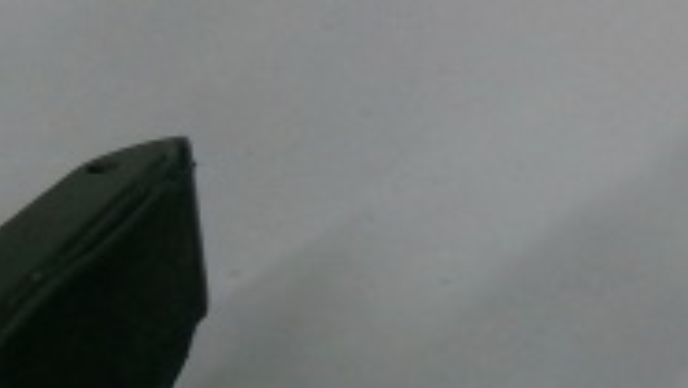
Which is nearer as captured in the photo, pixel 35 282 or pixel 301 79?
pixel 35 282

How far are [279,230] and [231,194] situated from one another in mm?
10

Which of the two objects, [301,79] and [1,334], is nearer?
[1,334]

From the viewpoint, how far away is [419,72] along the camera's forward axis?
0.455 ft

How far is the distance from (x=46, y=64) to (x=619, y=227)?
10.0 centimetres

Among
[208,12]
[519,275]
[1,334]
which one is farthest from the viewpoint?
[208,12]

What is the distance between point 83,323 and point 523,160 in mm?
79

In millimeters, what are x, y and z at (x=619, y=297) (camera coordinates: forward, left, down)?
(120, -42, 16)

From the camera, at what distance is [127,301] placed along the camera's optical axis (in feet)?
0.257

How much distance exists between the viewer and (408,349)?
0.120m

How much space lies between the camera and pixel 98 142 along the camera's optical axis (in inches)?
5.42

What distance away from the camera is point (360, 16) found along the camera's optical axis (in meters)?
0.144

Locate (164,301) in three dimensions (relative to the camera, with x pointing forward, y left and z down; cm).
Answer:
(8.5, 1.7, 1.0)

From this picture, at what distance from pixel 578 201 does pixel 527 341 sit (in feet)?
0.081

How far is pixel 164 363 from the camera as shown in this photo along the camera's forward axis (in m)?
0.086

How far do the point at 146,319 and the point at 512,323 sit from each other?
0.194ft

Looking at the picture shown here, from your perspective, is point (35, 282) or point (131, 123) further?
point (131, 123)

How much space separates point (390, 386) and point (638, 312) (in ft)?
0.128

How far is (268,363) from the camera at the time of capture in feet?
0.398

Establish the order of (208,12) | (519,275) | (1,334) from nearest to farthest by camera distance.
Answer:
1. (1,334)
2. (519,275)
3. (208,12)

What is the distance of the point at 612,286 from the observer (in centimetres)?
12.1

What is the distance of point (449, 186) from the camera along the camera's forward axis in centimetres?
13.0

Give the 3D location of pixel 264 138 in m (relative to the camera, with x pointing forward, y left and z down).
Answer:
(0.136, 0.012, -0.009)
